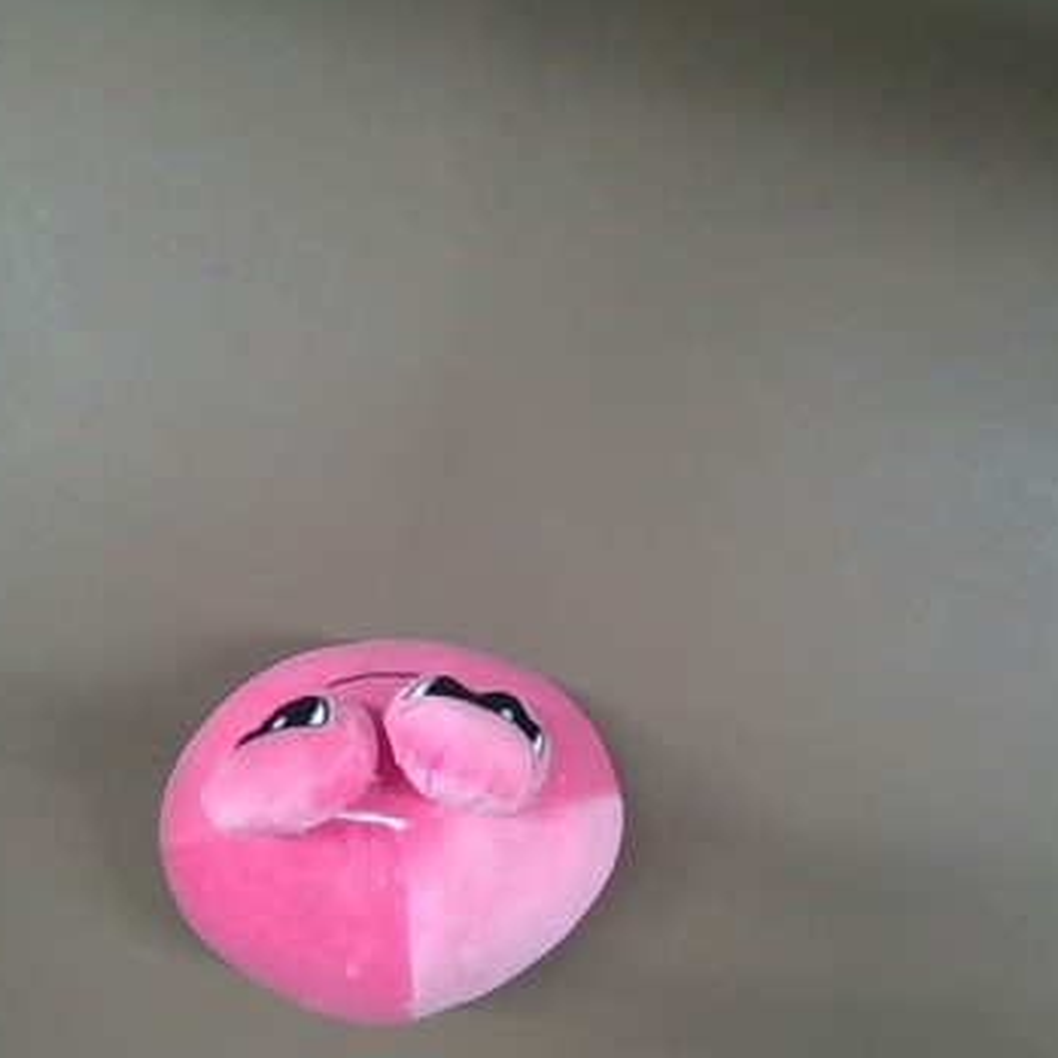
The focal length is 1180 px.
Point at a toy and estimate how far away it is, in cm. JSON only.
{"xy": [393, 822], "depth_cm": 40.9}
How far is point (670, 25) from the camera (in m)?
0.520
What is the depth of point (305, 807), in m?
0.367
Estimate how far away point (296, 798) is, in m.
0.366
